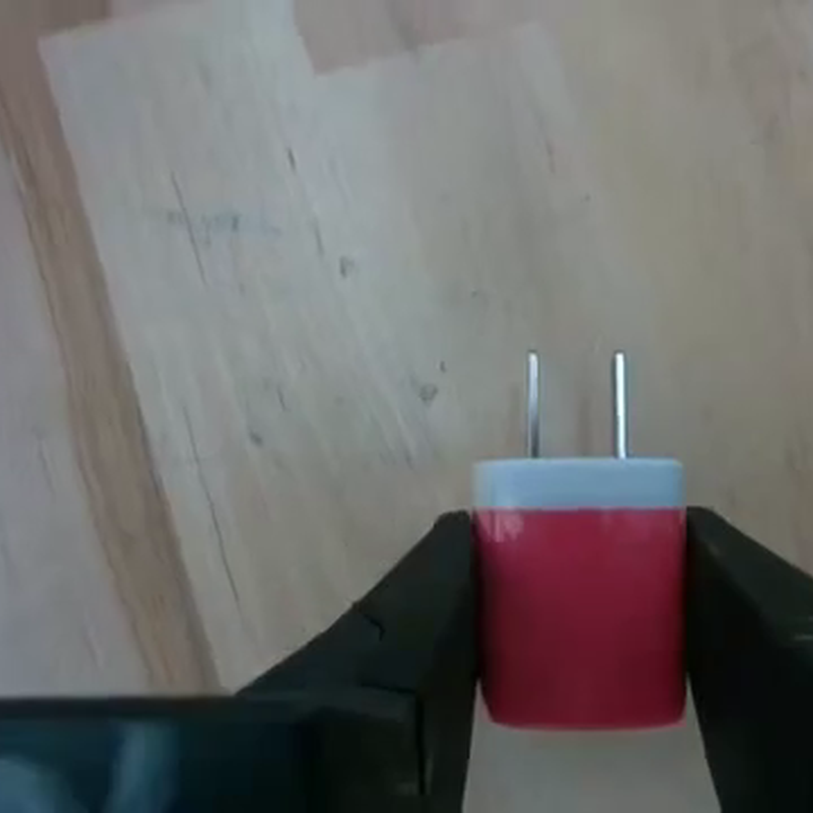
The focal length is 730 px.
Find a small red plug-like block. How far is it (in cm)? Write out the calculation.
Pixel: (579, 610)
Edges: (577, 459), (590, 727)
Apparent size = √((590 - 577)² + (727 - 459)²) = 268 px
True size ≈ 3.3 cm
Distance = focal length × true size / apparent size = 730 × 3.3 / 268 = 9.0 cm
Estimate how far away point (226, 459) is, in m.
0.12
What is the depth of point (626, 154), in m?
0.13
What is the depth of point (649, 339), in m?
0.13
